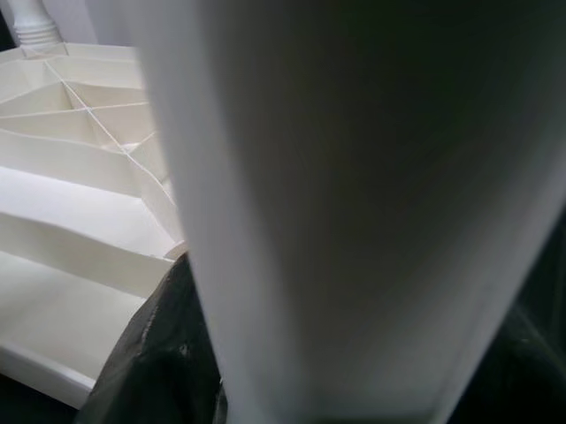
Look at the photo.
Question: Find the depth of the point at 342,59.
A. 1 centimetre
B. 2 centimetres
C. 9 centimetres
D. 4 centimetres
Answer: D.

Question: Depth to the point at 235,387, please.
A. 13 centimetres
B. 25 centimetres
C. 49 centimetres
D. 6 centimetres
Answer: D.

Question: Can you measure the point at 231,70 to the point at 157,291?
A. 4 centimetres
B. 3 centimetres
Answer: A.

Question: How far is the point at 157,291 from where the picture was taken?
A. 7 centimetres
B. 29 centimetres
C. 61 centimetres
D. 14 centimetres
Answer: A.

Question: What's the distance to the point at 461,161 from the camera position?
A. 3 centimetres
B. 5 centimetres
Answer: B.

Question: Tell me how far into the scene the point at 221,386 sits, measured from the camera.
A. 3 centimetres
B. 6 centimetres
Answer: B.

